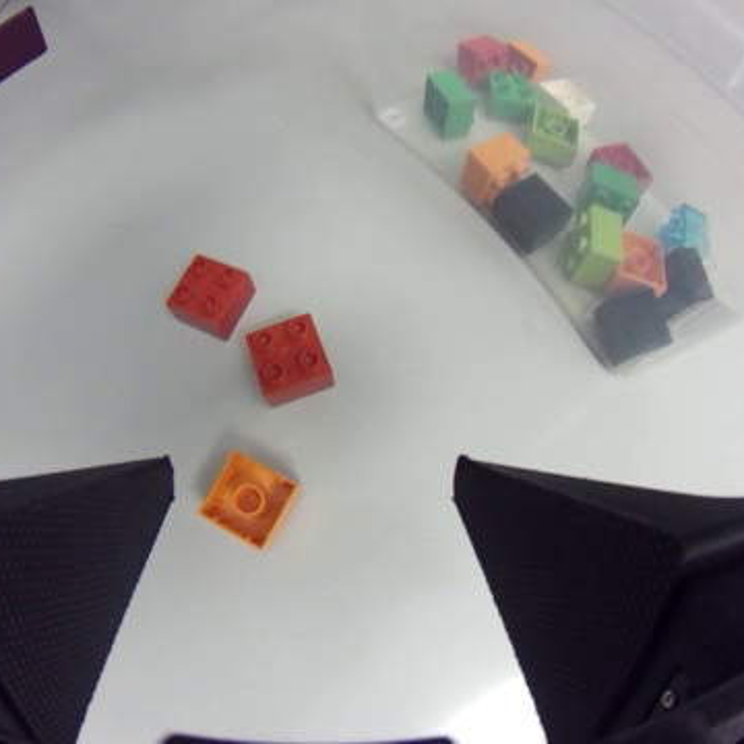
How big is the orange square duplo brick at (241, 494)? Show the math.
Real size ≈ 3.3 cm
Opposite edges: (213, 478), (282, 519)
Apparent size = √((282 - 213)² + (519 - 478)²) = 80 px
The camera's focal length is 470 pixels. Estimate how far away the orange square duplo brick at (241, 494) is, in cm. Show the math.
Depth = focal length × real size / apparent size = 470 × 3.3 / 80 = 19.4 cm
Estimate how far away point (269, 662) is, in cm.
17.4
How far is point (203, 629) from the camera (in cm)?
18.2
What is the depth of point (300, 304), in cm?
23.8
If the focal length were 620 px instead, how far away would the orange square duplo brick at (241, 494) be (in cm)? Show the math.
Depth = focal length × real size / apparent size = 620 × 3.3 / 80 = 25.6 cm
